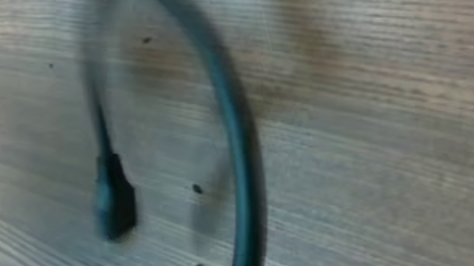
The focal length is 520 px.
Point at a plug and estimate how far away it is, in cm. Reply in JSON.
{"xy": [116, 191], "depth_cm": 29.3}
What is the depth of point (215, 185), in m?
0.26
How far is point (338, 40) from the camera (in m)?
0.23
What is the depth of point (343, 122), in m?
0.23
